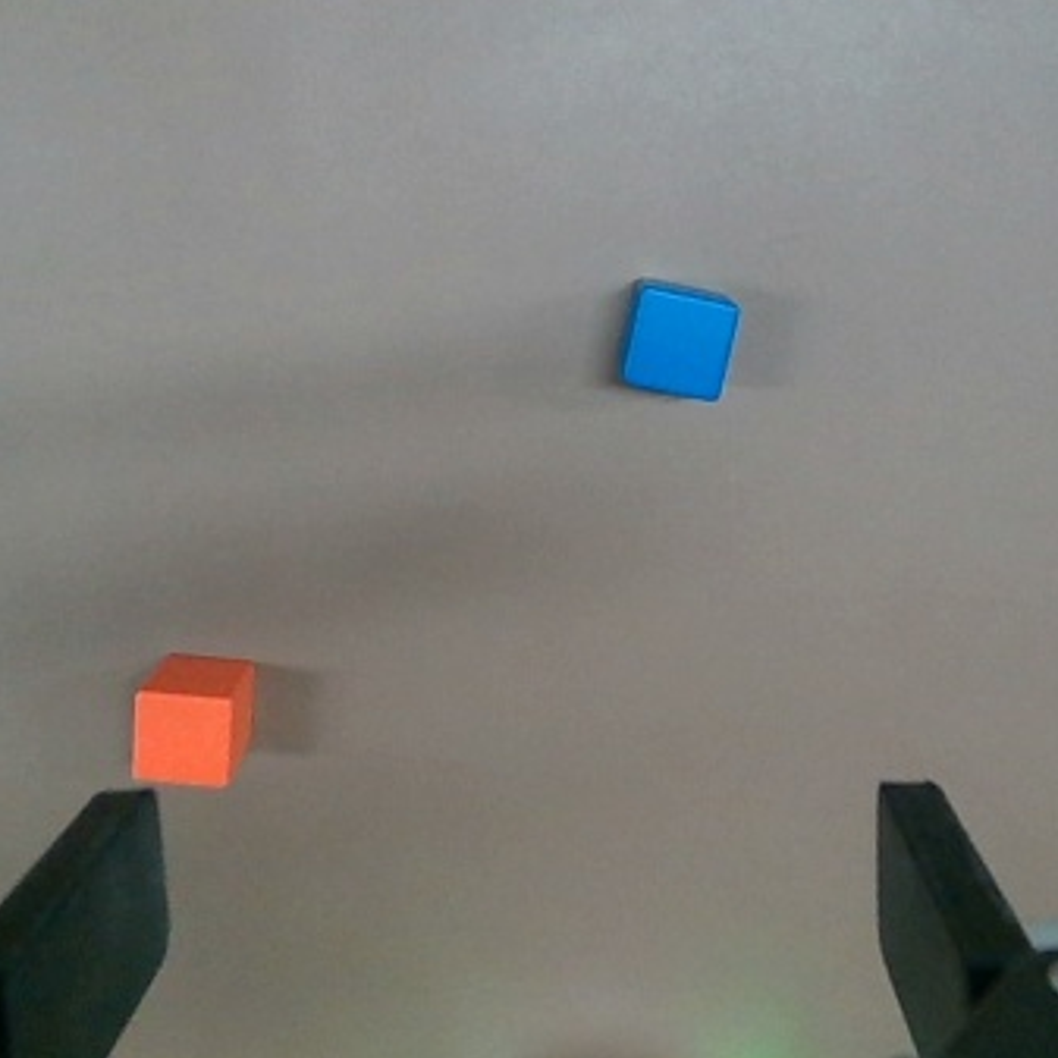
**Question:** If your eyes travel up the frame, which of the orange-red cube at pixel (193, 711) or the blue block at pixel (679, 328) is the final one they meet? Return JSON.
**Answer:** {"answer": "the blue block"}

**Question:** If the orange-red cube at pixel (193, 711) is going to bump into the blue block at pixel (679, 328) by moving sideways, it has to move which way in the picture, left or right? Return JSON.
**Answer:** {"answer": "right"}

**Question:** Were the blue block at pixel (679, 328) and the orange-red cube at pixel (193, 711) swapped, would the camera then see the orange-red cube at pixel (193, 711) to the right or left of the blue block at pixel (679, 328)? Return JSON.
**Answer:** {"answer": "right"}

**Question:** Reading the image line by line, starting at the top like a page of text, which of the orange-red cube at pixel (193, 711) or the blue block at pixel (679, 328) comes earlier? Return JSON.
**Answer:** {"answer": "the blue block"}

